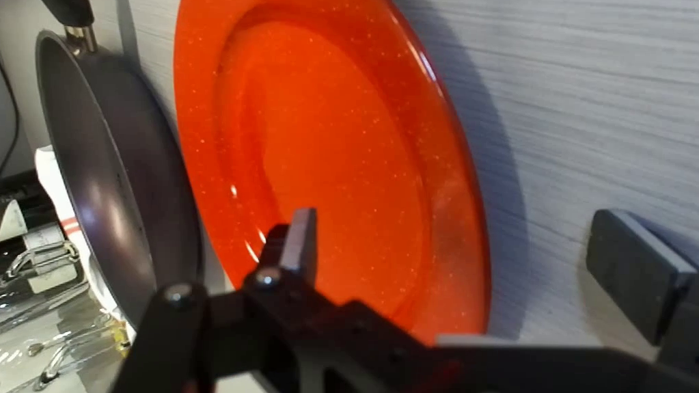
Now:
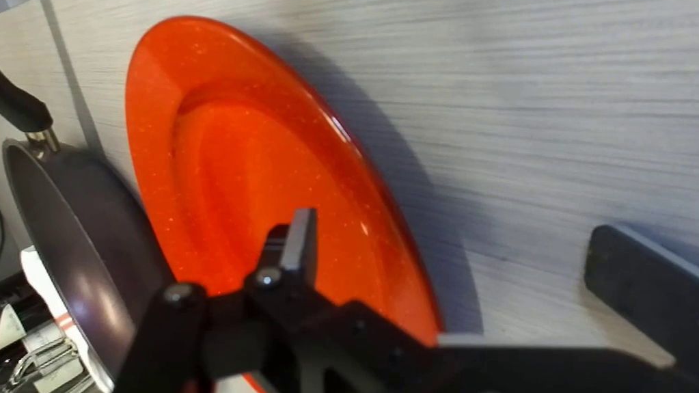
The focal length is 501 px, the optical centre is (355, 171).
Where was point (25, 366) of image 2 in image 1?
[23, 262]
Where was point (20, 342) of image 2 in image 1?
[20, 238]
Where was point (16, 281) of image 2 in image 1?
[24, 179]
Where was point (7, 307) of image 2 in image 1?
[13, 202]
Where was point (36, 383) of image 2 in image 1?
[30, 280]
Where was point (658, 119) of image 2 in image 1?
out of view
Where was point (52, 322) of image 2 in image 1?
[56, 224]
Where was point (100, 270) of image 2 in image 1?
[115, 180]
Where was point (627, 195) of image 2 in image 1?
out of view
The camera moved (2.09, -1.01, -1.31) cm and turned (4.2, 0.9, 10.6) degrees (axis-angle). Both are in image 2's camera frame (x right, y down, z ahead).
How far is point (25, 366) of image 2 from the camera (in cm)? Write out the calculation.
In image 1: (23, 262)
Lens distortion: small
Without the rotation = (23, 262) rotated by (-4.2, -0.9, -10.6) degrees = (31, 364)
Parallax in x = 31 − 25 = 6 px, too small to triangulate
Depth by eye ≈ 101.4 cm
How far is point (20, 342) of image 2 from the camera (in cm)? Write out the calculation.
In image 1: (20, 238)
Lens distortion: small
Without the rotation = (20, 238) rotated by (-4.2, -0.9, -10.6) degrees = (25, 340)
Parallax in x = 25 − 20 = 5 px, too small to triangulate
Depth by eye ≈ 105.3 cm
